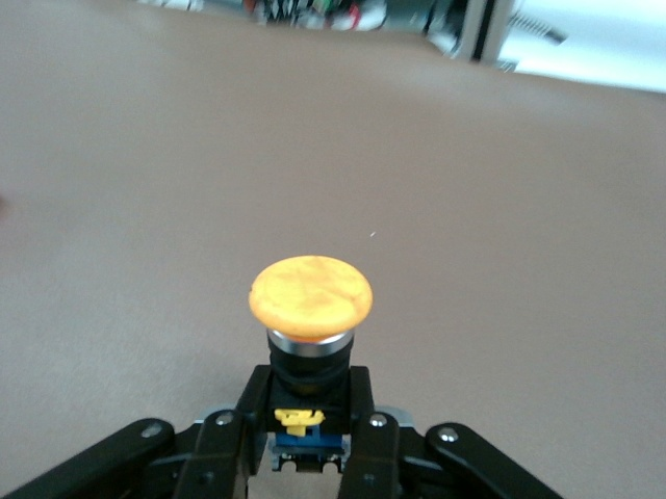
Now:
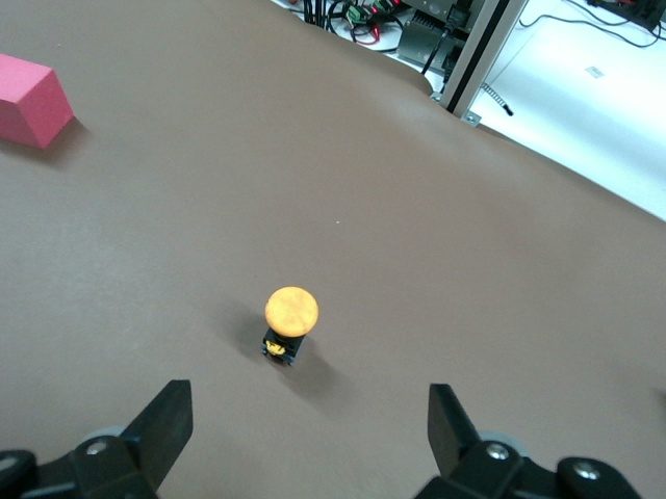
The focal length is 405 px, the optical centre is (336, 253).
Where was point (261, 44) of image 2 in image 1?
[221, 55]
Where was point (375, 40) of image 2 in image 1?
[355, 20]
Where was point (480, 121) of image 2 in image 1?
[517, 67]
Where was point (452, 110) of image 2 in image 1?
[478, 61]
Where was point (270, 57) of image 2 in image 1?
[234, 66]
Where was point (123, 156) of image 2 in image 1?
[53, 220]
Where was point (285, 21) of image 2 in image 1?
[243, 30]
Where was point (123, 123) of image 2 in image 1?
[53, 179]
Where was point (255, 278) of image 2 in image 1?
[267, 349]
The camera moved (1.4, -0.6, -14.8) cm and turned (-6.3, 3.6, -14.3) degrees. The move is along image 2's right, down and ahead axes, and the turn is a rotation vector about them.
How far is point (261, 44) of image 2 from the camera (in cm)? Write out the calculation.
In image 1: (221, 55)
Lens distortion: small
Without the rotation = (221, 55) rotated by (6.3, -3.6, 14.3) degrees = (248, -35)
Disparity in y = -35 - 44 = -79 px
Pixels from centre = -35 - 253 = -288 px
Depth = (focal length * move down - pixels from centre * move ahead) / disparity = (405 * (-0.6) - (-288) * (-14.8)) / (-79) = (-243 - 4262.4) / (-79) = -4505.4 / (-79) = 57.0 cm
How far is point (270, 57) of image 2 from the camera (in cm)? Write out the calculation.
In image 1: (234, 66)
Lens distortion: small
Without the rotation = (234, 66) rotated by (6.3, -3.6, 14.3) degrees = (259, -19)
Disparity in y = -19 - 57 = -76 px
Pixels from centre = -19 - 253 = -272 px
Depth = (focal length * move down - pixels from centre * move ahead) / disparity = (405 * (-0.6) - (-272) * (-14.8)) / (-76) = (-243 - 4025.6) / (-76) = -4268.6 / (-76) = 56.2 cm
